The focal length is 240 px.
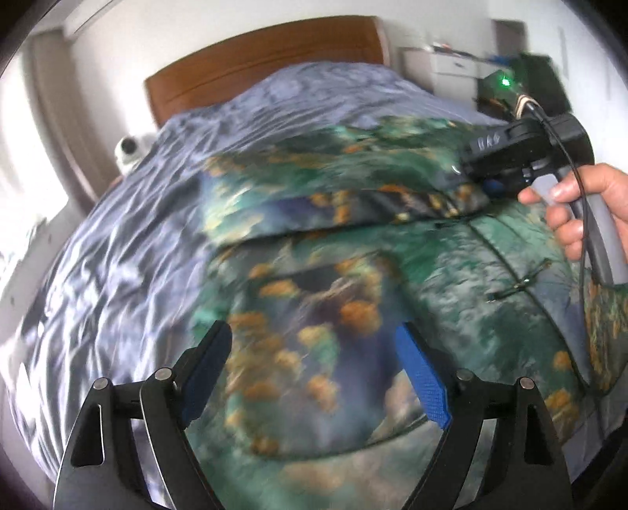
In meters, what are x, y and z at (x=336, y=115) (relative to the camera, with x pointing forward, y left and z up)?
(0.640, -0.070, 0.435)

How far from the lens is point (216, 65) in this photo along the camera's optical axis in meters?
1.218

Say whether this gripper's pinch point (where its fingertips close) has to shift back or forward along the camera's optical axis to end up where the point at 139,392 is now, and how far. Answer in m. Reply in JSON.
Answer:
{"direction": "back", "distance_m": 0.074}

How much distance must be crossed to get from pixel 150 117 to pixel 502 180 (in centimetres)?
233.7

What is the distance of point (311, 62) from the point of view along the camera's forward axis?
4.242ft

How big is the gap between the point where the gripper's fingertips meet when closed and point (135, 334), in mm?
200

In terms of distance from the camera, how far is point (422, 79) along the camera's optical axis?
1.264 metres

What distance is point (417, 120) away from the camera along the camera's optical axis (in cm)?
40.7

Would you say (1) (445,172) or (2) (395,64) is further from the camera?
(2) (395,64)

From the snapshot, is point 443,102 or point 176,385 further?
point 443,102

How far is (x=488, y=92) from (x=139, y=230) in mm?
2438

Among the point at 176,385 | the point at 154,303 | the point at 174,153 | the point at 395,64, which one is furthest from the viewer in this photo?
the point at 395,64

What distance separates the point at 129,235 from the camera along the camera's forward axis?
0.344 m

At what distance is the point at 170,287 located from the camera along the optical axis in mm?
234

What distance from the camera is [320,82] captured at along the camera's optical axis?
1.096m

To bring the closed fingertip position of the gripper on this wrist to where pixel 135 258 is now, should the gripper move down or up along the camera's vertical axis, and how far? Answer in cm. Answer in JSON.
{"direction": "up", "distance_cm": 3.6}

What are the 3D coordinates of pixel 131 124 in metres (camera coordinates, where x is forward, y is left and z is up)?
(1.460, 1.621, 1.203)

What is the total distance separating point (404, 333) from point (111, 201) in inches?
34.23

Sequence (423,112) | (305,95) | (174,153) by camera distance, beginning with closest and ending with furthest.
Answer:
(423,112), (174,153), (305,95)

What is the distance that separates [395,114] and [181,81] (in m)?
1.641

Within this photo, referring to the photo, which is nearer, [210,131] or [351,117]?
[351,117]

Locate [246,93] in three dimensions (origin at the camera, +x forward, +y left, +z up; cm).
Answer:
(123.8, 42.2, 105.3)

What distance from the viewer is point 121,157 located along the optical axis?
1415mm

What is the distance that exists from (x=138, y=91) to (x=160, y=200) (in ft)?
6.439

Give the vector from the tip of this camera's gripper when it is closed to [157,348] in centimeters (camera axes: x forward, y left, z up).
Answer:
(4.9, 14.2, -4.7)

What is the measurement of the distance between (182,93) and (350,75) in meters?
1.214

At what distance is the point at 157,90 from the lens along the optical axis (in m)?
1.228
